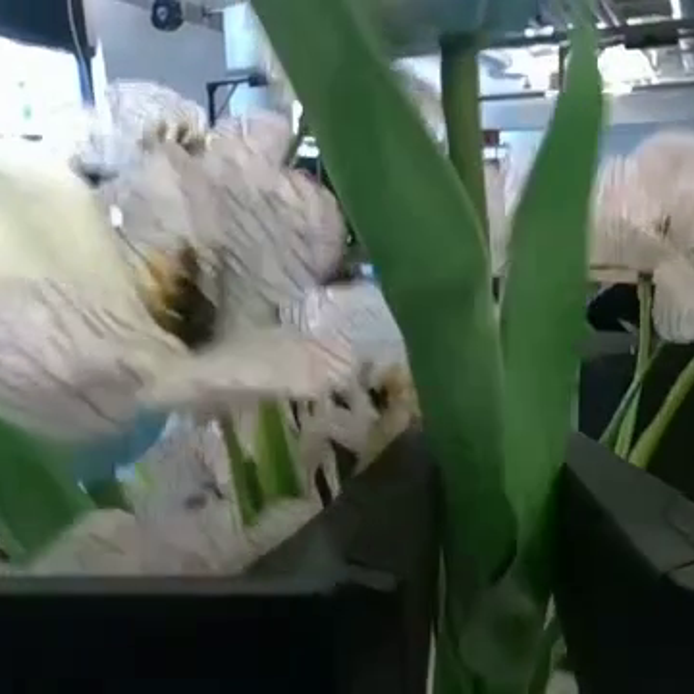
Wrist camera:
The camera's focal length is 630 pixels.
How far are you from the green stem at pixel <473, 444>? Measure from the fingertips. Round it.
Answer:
3cm
